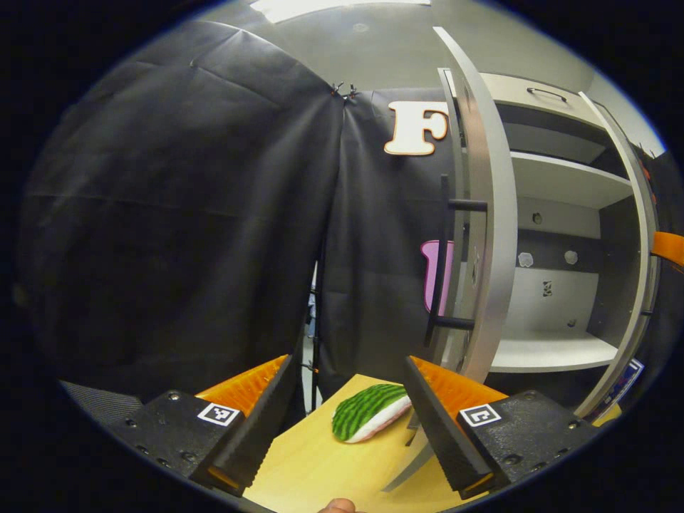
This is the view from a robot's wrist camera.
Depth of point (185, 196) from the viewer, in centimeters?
35.9 centimeters.
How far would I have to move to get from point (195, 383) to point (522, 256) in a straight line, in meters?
0.895 meters.
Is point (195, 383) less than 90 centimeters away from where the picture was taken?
Yes.
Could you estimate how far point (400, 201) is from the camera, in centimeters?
71.7 centimeters.
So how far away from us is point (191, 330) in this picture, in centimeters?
38.4 centimeters.
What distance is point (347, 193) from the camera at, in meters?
0.766 meters.
